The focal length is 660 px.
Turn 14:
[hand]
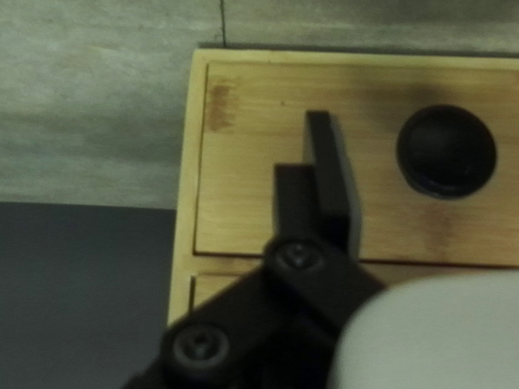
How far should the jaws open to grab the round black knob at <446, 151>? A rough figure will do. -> 0.03 m
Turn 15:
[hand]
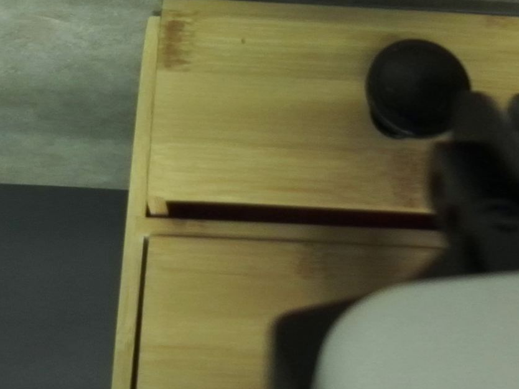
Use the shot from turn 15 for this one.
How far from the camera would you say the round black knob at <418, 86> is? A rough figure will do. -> 0.20 m
